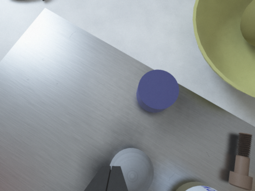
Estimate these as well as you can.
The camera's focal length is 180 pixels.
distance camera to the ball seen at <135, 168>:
14.1 centimetres.
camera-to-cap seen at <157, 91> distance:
16.9 centimetres.
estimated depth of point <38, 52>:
20.3 centimetres.
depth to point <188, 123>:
18.8 centimetres.
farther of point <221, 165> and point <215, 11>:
Point <215, 11>.
